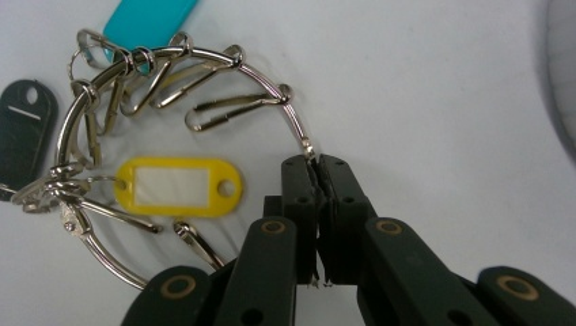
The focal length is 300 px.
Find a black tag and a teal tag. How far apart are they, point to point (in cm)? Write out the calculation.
Black tag: pixel (23, 136), depth: about 11.0 cm
Teal tag: pixel (146, 21), depth: about 10.5 cm
Offset in the image plane: about 6.3 cm
Depth offset = 11.0 - 10.5 = 0.5 cm
Distance = sqrt(offset in the image plane^2 + depth offset^2) = sqrt(6.3^2 + 0.5^2) = 6.3 cm
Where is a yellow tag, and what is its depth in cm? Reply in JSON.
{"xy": [178, 186], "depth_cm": 11.2}
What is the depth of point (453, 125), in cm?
10.6
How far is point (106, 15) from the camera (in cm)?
10.8
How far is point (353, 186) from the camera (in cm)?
7.8
